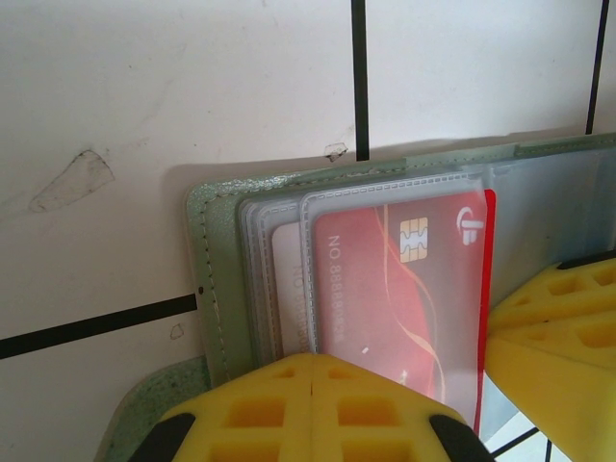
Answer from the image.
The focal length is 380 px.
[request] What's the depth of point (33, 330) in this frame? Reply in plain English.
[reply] Estimated at 73mm.
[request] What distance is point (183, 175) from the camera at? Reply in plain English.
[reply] Estimated at 79mm.
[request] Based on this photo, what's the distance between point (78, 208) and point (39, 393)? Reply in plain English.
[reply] Looks like 38mm.
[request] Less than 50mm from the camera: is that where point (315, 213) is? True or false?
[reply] False.
